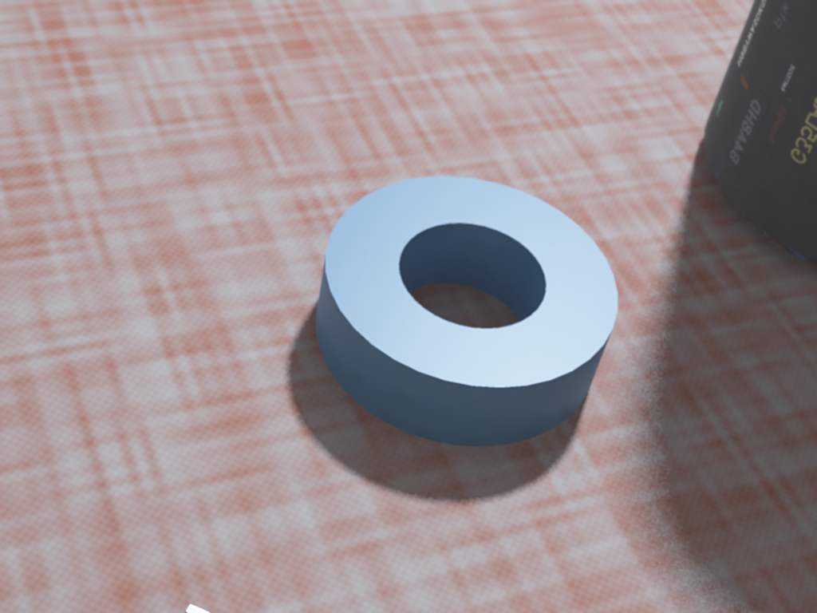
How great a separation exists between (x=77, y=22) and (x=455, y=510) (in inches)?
6.99

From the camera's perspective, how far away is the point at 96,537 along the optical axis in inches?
9.75

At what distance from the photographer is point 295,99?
0.35m

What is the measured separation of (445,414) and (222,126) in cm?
10.9

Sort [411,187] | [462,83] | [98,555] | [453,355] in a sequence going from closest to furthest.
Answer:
[98,555] → [453,355] → [411,187] → [462,83]

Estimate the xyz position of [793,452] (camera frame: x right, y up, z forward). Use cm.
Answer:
(8.3, -3.2, 28.9)

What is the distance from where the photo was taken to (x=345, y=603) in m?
0.25

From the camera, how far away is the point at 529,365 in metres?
0.27

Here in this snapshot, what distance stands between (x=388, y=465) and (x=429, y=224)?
0.06 m

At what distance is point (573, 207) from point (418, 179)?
5.0cm

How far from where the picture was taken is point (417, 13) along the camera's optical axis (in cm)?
38.5

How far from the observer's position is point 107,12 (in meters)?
0.36

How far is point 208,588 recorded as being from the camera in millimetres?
244

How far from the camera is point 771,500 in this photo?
0.28m

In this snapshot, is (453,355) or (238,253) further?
(238,253)

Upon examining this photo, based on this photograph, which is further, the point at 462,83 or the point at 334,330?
the point at 462,83

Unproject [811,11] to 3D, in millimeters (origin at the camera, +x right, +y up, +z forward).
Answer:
(90, 66, 298)

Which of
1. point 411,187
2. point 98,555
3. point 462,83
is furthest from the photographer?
point 462,83

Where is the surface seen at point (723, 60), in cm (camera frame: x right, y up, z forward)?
(9.2, 7.2, 39.3)

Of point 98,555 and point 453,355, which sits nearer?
point 98,555

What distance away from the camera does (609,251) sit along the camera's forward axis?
32.6 cm

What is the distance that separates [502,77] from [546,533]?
0.15m

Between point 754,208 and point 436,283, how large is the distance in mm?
84
